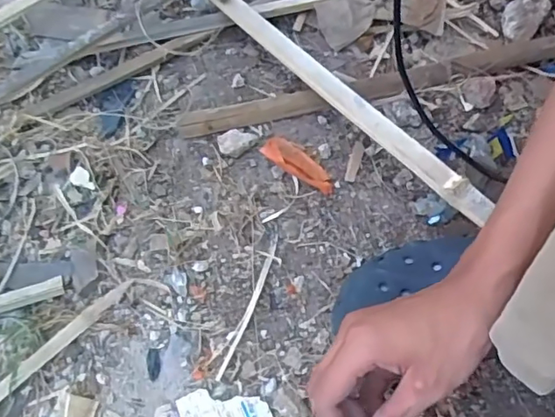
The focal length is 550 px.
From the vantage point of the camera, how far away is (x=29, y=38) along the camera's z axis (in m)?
0.60

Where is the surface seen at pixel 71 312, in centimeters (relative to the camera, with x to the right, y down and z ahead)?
(-18.1, 9.1, 48.1)

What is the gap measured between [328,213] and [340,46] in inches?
8.00

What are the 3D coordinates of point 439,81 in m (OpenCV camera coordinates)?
(0.170, -0.134, 0.575)

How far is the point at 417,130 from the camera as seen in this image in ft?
1.87

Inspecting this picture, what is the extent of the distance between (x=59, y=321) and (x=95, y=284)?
0.04 m

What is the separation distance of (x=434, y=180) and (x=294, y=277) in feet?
0.50

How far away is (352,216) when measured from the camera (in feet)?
1.75

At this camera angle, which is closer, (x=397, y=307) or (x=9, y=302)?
(x=397, y=307)

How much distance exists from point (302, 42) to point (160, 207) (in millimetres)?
256

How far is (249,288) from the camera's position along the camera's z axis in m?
0.50

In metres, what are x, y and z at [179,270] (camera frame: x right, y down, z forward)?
(-0.090, 0.056, 0.499)

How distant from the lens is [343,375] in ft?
1.18

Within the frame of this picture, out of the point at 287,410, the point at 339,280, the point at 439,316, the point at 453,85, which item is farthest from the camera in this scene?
the point at 453,85

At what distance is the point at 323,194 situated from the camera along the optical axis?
53.4 cm

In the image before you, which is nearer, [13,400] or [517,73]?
[13,400]

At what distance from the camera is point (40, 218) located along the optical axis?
0.52 meters

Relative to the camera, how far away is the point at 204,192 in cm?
52.6

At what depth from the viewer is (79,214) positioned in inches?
20.70

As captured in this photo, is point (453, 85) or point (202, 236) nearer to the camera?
point (202, 236)

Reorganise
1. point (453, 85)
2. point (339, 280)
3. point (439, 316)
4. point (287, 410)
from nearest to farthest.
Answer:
point (439, 316) < point (287, 410) < point (339, 280) < point (453, 85)

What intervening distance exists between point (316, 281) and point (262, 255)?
2.20 inches

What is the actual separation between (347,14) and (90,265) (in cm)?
37.8
